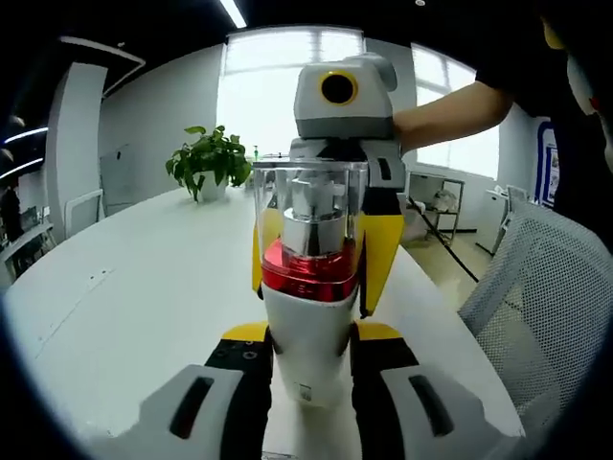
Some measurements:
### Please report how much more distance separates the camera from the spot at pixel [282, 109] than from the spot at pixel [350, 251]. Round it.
196 cm

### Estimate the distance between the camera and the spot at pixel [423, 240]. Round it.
230 cm

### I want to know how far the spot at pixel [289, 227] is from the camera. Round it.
7 cm

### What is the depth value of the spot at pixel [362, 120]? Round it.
14 cm

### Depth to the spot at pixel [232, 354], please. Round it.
7 cm

